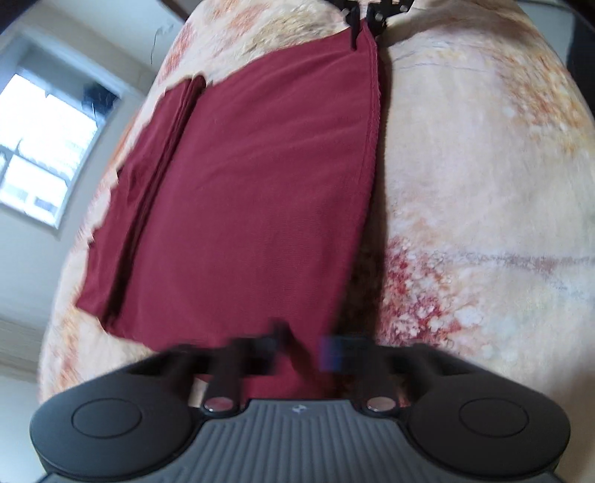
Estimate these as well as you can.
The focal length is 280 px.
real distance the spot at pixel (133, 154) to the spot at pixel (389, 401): 50.0 centimeters.
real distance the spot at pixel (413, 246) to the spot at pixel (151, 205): 33.7 centimeters.
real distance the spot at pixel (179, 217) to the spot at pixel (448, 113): 23.3 centimeters.
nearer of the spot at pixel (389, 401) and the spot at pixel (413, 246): The spot at pixel (389, 401).
